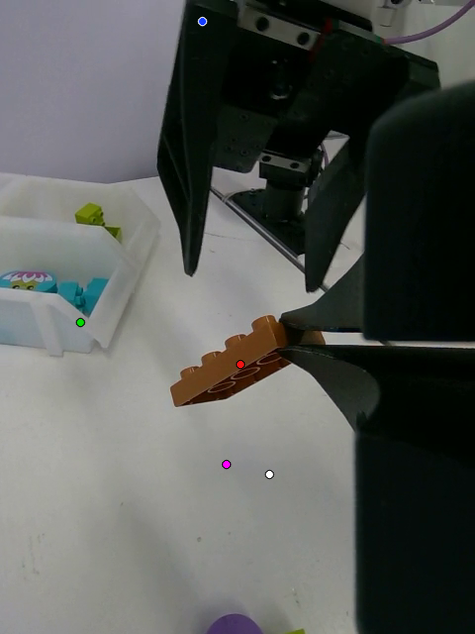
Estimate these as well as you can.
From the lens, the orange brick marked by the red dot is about 6 inches away.
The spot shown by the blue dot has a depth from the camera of 6 inches.
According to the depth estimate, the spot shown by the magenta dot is 13 inches from the camera.
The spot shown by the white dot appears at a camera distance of 13 inches.
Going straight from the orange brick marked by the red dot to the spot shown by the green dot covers 10 inches.
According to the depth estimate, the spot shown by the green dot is 14 inches from the camera.
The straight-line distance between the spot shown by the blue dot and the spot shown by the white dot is 12 inches.
